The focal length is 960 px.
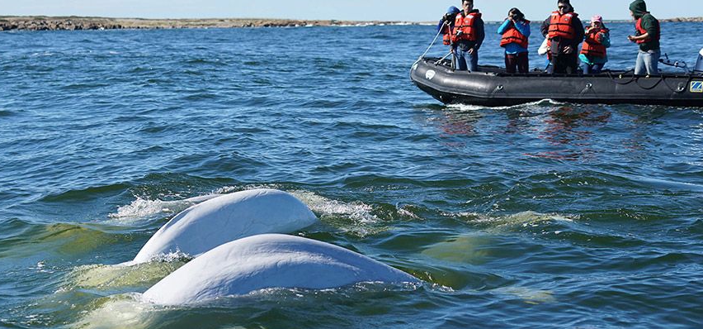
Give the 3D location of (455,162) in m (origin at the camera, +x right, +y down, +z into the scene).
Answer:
(1.88, -0.04, 17.27)

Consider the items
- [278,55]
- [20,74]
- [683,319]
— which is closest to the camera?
[683,319]

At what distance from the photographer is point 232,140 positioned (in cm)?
2035

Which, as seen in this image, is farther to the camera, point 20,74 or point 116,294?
point 20,74

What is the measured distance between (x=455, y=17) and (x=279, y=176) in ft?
33.1

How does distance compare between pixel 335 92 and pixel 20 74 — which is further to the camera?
pixel 20 74

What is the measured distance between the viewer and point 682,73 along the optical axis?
23.6 metres

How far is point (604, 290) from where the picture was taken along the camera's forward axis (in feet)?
31.9

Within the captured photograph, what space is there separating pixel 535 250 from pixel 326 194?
167 inches

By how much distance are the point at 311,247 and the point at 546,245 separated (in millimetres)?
3600

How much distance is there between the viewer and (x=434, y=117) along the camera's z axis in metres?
23.9

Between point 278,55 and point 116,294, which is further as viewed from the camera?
point 278,55

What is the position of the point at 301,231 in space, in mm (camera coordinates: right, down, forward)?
(-624, 831, 11970)

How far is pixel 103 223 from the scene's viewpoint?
12976 millimetres

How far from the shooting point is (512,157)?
691 inches

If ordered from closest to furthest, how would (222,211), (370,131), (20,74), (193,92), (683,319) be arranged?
(683,319) < (222,211) < (370,131) < (193,92) < (20,74)

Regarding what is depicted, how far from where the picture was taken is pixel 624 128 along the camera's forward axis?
20.7 metres

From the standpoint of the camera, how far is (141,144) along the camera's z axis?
20.1 m

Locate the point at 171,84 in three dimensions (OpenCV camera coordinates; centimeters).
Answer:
(-627, -277, 3339)

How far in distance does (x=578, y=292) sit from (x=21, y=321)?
545 centimetres

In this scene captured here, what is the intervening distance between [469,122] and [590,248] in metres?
11.2

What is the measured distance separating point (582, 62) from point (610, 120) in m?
3.39

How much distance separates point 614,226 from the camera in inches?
487
